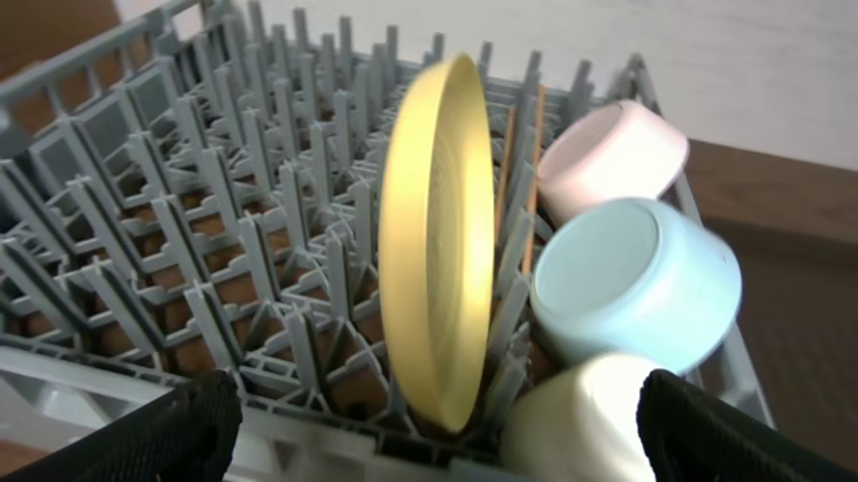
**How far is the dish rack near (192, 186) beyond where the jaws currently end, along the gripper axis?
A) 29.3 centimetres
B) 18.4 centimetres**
A)

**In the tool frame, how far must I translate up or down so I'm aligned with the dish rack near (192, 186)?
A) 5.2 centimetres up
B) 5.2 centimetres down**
B)

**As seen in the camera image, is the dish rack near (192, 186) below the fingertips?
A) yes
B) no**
B)

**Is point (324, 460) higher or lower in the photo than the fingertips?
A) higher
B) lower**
B)

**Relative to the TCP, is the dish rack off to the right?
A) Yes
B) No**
B)

